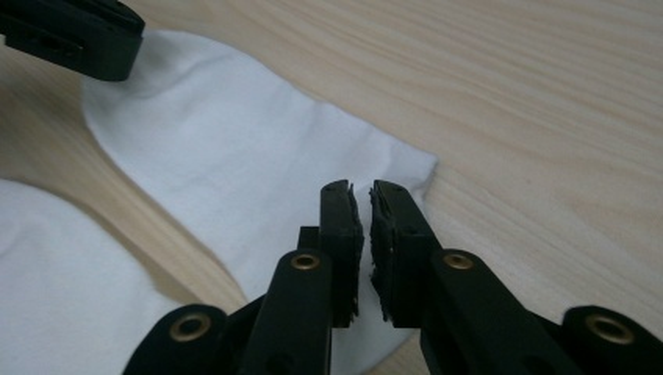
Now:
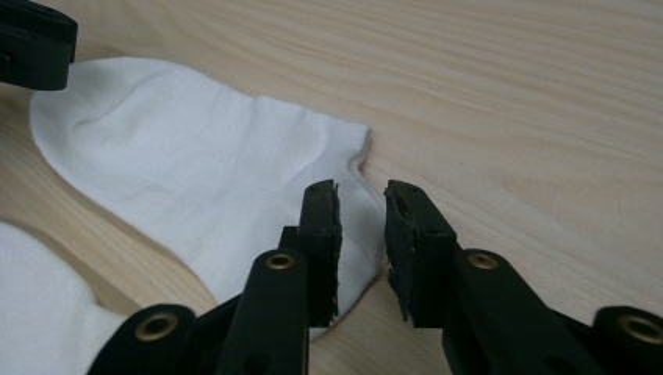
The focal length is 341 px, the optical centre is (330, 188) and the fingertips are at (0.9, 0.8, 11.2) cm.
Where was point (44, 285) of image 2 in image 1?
[98, 264]
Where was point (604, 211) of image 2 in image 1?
out of view
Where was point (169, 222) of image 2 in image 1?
[215, 224]
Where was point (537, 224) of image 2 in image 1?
[604, 250]
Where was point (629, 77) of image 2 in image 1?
out of view
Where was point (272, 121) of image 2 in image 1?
[335, 132]
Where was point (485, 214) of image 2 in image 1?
[552, 236]
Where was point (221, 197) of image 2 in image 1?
[271, 205]
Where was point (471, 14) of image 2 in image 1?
[539, 27]
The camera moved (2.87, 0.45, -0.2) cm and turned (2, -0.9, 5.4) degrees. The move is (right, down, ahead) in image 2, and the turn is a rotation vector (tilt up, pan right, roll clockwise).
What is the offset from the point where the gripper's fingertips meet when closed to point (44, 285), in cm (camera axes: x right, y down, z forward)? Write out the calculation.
Same point in image 1: (98, 264)
Lens distortion: small
Without the rotation = (98, 264) rotated by (-2, 0.9, -5.4) degrees = (112, 297)
Parallax in x = 112 - 44 = 68 px
Pixels from centre = 112 - 330 = -218 px
Depth = (focal length · move right - pixels from centre · move ahead) / parallax = (341 · 2.87 - (-218) · (-0.2)) / 68 = (978.67 - 43.6) / 68 = 935.07 / 68 = 13.8 cm
Right of the camera = (x - centre x) · depth / focal length = (44 - 330) · 13.8 / 341 = -11.6 cm
Down from the camera = (y - centre y) · depth / focal length = (285 - 188) · 13.8 / 341 = 3.9 cm
From the fingertips = (right, down, depth) - fingertips = (-11.6, 3.9, 13.8) - (0.9, 0.8, 11.2) = (-12.5, 3.1, 2.6) cm
Is that point where the fingertips would close? no
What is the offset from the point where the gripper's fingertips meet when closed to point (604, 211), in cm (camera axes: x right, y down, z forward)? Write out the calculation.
Same point in image 1: out of view, so can't triangulate
Depth by eye ≈ 12.1 cm
Right of the camera ≈ 9.9 cm
Down from the camera ≈ 0.8 cm
From the fingertips = (right, down, depth) - fingertips = (9.9, 0.8, 12.1) - (0.9, 0.8, 11.2) = (9.0, 0.0, 0.9) cm
Is that point where the fingertips would close? no
